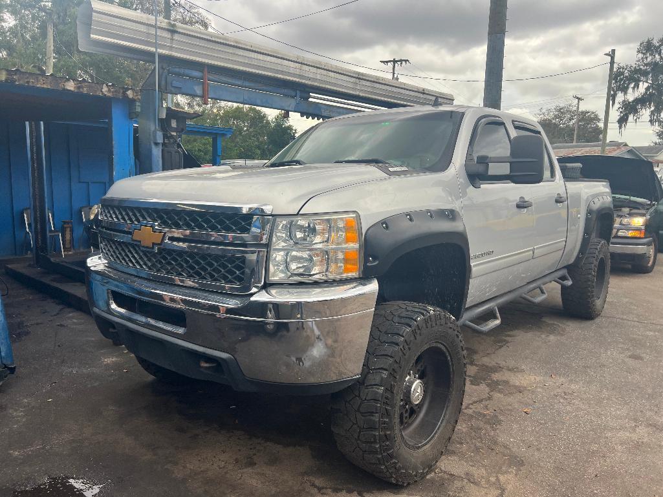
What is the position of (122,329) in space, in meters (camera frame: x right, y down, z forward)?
(-1.07, 0.42, 2.74)

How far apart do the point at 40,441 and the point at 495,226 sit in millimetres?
2998

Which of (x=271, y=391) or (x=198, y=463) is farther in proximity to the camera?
(x=198, y=463)

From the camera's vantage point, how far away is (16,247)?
9250 mm

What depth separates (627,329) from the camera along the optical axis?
17.7 ft

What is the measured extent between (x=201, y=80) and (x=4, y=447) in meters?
4.86

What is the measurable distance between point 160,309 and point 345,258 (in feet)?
3.12

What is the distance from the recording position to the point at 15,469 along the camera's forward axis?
265 centimetres

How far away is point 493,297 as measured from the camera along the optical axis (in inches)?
154

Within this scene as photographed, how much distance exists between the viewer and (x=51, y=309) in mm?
5824

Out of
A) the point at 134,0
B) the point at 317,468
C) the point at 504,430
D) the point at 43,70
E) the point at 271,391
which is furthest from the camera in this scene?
the point at 134,0

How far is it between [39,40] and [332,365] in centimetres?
3405

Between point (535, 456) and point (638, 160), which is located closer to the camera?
point (535, 456)

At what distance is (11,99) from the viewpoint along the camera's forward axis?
6637mm

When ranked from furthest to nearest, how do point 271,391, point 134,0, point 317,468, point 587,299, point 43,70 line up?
point 134,0 > point 43,70 > point 587,299 > point 317,468 > point 271,391

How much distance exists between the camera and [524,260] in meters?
4.03

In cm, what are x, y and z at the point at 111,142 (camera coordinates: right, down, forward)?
(-265, -128, 643)

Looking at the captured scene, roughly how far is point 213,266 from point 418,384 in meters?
1.17

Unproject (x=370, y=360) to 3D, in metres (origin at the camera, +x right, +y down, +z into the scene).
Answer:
(0.17, 0.50, 2.38)

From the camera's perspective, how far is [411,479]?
2545 mm

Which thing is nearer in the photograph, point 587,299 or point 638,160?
point 587,299

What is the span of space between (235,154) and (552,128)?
47054 mm

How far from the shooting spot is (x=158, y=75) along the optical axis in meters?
6.28
